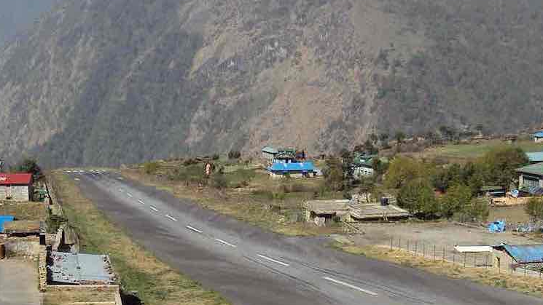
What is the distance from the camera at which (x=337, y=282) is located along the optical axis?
43616 mm

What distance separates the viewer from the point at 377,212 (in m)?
73.4

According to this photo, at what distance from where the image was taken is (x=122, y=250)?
188ft

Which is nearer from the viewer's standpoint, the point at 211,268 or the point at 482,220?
the point at 211,268

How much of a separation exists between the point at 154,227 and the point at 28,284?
113 ft

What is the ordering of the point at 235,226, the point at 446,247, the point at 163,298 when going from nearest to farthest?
the point at 163,298 → the point at 446,247 → the point at 235,226

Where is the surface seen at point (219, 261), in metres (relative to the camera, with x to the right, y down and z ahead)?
(-3.22, 6.70, 52.36)

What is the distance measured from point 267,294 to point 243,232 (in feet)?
84.4

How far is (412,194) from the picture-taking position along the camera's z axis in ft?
247

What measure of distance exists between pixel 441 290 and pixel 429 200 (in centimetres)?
3424

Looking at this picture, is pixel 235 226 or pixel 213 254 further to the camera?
pixel 235 226

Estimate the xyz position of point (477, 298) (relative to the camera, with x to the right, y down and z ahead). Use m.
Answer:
(9.18, 6.53, 38.87)

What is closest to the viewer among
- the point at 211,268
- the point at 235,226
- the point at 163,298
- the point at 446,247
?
the point at 163,298

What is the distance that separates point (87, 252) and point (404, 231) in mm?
25289

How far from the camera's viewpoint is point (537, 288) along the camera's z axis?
4059 centimetres

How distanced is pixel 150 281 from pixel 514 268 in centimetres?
1999

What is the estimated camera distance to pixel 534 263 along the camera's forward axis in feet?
160

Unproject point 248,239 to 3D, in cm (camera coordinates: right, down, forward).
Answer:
(-172, 635, 6274)

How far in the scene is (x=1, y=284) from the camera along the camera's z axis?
3569cm

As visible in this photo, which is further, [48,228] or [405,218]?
[405,218]

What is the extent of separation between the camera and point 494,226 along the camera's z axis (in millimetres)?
69994

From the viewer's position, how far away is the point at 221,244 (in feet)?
198

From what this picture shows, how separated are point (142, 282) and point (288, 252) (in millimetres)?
13325
